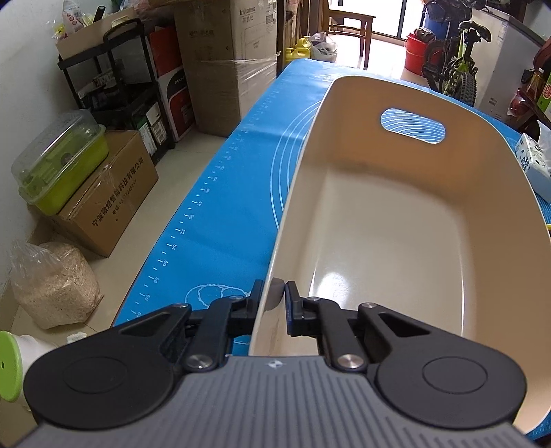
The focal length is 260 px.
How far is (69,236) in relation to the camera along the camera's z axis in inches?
25.36

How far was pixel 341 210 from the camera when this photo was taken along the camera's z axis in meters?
0.265

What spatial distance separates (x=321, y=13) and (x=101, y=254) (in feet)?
6.409

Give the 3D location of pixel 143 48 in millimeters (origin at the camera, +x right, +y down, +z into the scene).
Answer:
(-459, -612, 644)

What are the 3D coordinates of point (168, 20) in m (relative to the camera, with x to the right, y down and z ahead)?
(-0.403, -0.765, 0.668)

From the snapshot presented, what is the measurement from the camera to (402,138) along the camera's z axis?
0.257 m

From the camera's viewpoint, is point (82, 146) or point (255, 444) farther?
point (82, 146)

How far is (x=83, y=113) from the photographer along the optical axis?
0.557 meters

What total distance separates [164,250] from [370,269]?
0.201 metres

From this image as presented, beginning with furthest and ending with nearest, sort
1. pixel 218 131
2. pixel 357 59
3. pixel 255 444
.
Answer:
pixel 357 59, pixel 218 131, pixel 255 444

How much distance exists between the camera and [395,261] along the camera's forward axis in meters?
0.231

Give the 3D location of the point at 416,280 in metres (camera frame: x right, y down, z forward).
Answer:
(0.135, 0.053, 0.218)

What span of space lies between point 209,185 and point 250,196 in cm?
5.3

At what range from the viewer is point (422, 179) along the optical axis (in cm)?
27.8

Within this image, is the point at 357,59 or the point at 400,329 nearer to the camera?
the point at 400,329

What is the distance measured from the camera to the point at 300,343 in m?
0.187

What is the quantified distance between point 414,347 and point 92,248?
0.900 m

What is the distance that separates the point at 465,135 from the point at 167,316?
1.030 feet

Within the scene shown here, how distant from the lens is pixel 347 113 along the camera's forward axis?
9.84 inches

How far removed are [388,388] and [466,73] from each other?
0.891 m

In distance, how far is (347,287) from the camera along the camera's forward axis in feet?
0.715

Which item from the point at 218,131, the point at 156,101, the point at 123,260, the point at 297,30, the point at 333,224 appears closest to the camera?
the point at 333,224

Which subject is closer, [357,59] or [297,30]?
[297,30]
